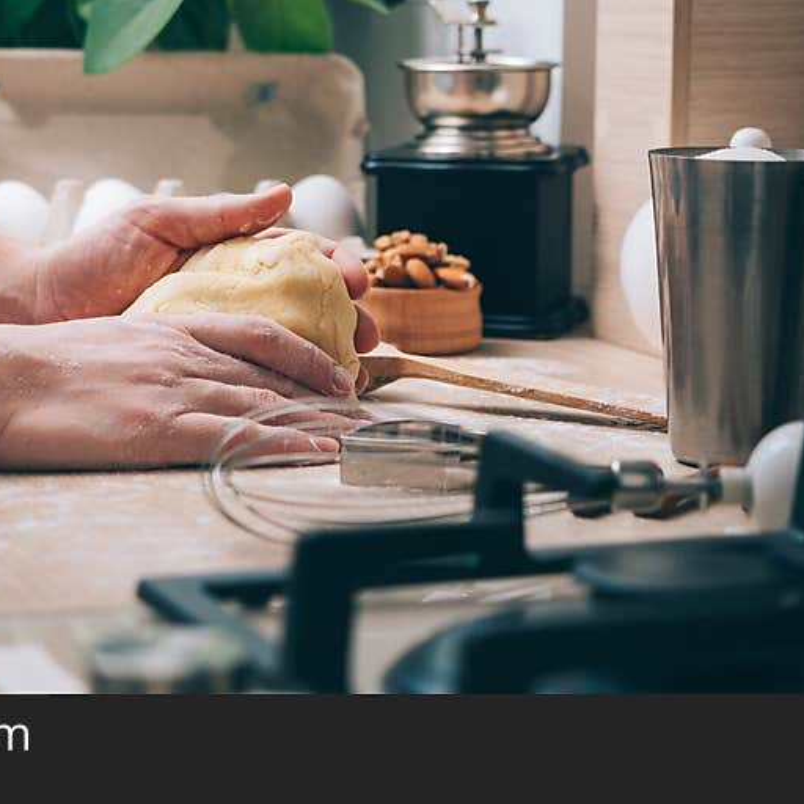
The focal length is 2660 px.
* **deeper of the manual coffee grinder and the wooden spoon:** manual coffee grinder
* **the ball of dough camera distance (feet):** 4
